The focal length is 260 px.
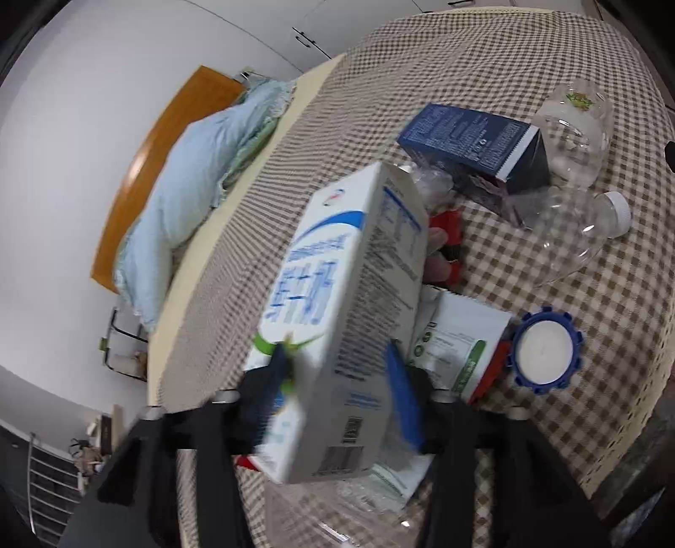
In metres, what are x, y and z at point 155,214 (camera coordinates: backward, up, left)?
(-1.059, 0.348, 0.908)

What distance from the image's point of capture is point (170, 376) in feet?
2.351

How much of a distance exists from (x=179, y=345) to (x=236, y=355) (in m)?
0.476

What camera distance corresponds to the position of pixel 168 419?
6.6 cm

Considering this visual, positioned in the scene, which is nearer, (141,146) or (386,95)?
(386,95)

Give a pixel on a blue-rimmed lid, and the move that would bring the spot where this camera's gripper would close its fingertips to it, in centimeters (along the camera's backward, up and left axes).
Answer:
(546, 350), offset (0.6, -0.9, -14.0)

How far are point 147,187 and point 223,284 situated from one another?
1484mm

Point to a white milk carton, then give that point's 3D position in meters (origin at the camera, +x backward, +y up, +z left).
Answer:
[346, 304], at (-0.114, -0.009, -0.005)

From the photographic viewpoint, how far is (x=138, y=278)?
1223 mm

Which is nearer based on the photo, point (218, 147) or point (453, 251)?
point (453, 251)

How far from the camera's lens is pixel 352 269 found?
0.386 ft

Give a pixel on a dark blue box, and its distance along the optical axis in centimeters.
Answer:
[472,139], 17.1 centimeters

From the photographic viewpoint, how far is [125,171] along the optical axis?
4.200ft

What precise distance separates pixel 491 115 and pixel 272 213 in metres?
0.454

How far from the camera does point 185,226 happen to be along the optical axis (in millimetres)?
1079

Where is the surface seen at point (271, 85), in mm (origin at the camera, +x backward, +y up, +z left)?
(-1152, 1144, 369)

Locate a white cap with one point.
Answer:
(619, 213)

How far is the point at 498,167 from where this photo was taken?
148mm

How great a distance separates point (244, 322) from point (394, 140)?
383mm

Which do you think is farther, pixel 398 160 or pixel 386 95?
pixel 386 95

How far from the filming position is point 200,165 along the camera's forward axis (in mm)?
866
